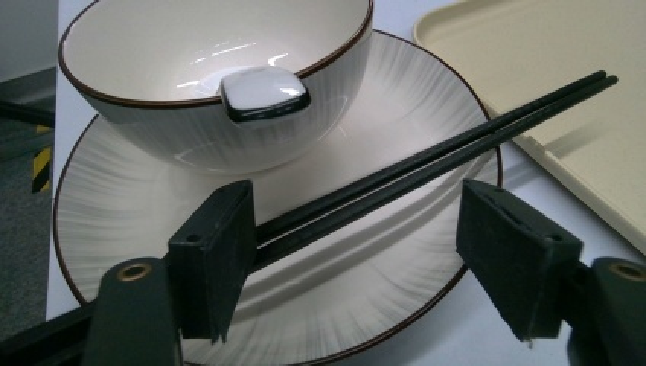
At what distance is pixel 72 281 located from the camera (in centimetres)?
11.0

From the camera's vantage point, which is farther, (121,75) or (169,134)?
(121,75)

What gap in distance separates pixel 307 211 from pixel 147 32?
0.386ft

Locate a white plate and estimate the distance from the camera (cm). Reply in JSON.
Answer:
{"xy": [115, 221], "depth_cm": 14.1}

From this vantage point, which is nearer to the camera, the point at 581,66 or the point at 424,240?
the point at 424,240

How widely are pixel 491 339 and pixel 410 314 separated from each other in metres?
0.045

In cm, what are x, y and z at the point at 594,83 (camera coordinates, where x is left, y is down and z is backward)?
(-11.7, -4.3, -14.1)

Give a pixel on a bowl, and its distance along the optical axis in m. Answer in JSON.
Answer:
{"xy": [212, 69], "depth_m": 0.166}

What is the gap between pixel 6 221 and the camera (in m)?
0.911

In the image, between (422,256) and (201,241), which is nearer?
(201,241)

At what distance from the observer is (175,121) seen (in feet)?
0.316

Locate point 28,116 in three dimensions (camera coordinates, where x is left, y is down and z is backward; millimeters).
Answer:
(929, -210, -1033)

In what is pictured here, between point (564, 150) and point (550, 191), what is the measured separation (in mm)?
26

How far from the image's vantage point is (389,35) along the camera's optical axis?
0.180 meters

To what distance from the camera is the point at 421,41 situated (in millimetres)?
214

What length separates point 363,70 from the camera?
0.128 meters

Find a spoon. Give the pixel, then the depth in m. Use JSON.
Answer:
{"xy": [262, 92], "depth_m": 0.068}

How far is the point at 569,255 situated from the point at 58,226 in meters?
0.159

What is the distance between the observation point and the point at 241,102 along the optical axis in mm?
66

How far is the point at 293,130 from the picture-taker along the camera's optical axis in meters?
0.111
